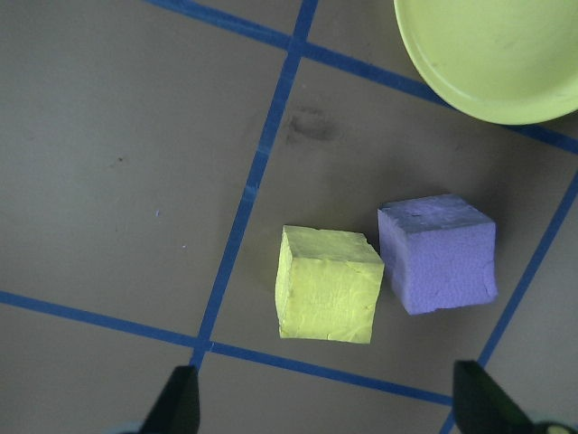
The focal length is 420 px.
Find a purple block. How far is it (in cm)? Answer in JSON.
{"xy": [436, 240], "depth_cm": 25.8}
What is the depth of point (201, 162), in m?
0.30
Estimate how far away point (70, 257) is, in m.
0.31
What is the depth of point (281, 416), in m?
0.37
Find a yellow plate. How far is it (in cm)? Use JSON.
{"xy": [498, 58], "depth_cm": 28.6}
